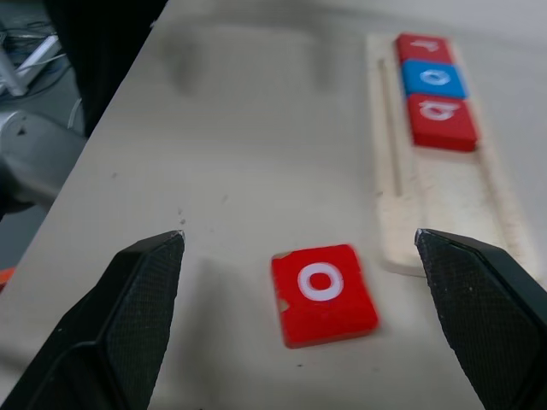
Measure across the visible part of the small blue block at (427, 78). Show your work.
Actual size ≈ 3.2 cm
Edge pixels: (403, 77), (462, 80)
Size in pixels = √((462 - 403)² + (80 - 77)²) = 59 px
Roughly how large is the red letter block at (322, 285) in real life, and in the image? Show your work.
Actual size ≈ 3.0 cm
Edge pixels: (316, 249), (333, 341)
Size in pixels = √((333 - 316)² + (341 - 249)²) = 94 px
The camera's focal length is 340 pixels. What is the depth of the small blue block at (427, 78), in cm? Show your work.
Depth = focal length · actual size / size in pixels = 340 · 3.2 / 59 = 18.4 cm
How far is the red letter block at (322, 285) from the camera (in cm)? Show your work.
Depth = focal length · actual size / size in pixels = 340 · 3.0 / 94 = 10.9 cm
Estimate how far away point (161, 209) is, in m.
0.13
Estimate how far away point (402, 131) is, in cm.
16.3
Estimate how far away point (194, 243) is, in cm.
12.4
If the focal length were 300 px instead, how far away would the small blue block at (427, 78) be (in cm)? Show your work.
Depth = focal length · actual size / size in pixels = 300 · 3.2 / 59 = 16.3 cm
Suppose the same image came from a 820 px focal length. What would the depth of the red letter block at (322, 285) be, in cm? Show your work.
Depth = focal length · actual size / size in pixels = 820 · 3.0 / 94 = 26.2 cm
